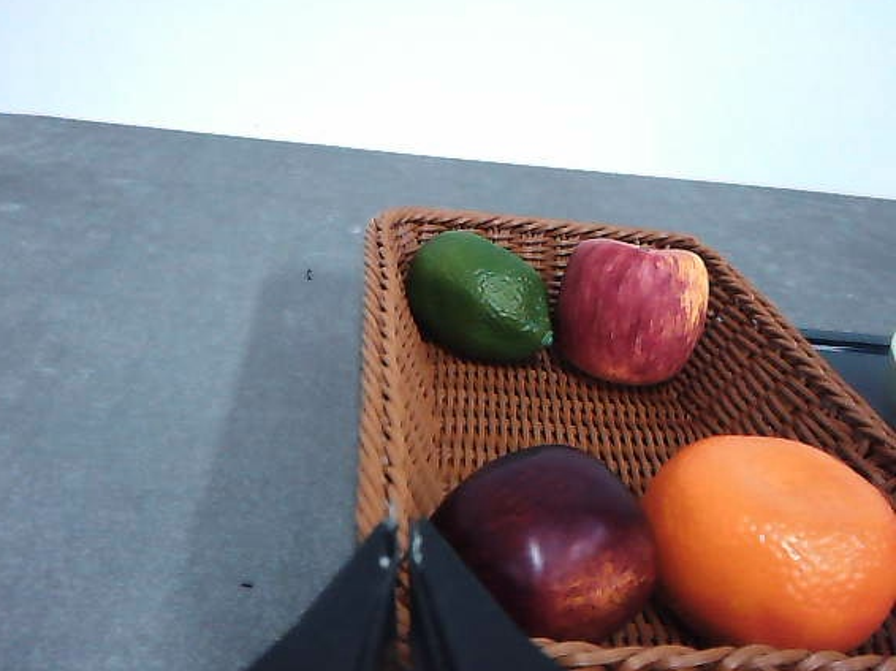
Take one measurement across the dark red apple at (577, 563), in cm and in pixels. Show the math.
Physical size ≈ 5.8 cm
Edges: (492, 461), (626, 621)
Size in the image = √((626 - 492)² + (621 - 461)²) = 209 px
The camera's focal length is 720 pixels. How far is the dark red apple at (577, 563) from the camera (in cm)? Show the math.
Distance = focal length · physical size / size in the image = 720 · 5.8 / 209 = 20.0 cm
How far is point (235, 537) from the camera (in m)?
0.275
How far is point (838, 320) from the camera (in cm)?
49.3
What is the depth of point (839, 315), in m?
0.501
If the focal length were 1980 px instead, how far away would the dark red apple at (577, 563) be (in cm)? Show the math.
Distance = focal length · physical size / size in the image = 1980 · 5.8 / 209 = 54.9 cm
